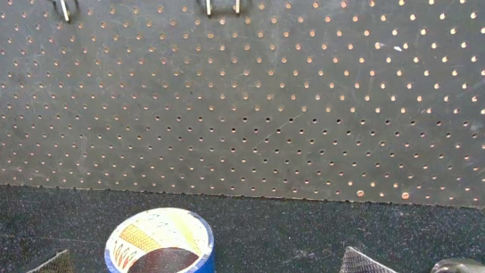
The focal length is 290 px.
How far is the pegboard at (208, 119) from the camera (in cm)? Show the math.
Actual span ≈ 20.6 cm
Edges: (208, 17), (208, 194)
Span in the image = 194 - 17 = 177 px
Depth = focal length · actual span / span in the image = 290 · 20.6 / 177 = 33.8 cm
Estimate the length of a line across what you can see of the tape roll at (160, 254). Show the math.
Actual span ≈ 8.8 cm
Edges: (107, 267), (214, 261)
Span in the image = √((214 - 107)² + (267 - 261)²) = 107 px
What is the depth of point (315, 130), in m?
0.328
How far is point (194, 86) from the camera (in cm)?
32.6
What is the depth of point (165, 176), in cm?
38.1
